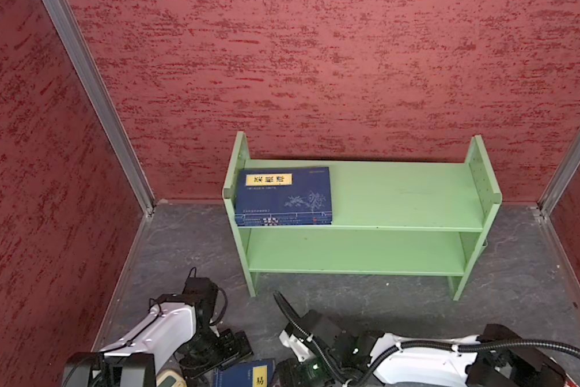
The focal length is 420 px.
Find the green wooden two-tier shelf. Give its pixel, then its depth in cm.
(432, 216), 81.3 cm
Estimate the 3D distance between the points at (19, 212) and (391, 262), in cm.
72.8
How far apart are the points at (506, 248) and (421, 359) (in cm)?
68.5
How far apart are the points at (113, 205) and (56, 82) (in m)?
0.331
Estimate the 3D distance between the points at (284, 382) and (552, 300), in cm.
70.3
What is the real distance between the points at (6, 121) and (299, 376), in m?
0.680
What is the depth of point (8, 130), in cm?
72.7
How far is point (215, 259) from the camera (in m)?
1.111
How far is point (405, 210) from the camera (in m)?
0.842
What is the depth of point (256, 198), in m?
0.832
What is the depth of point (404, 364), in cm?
59.2
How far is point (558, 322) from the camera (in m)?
0.998
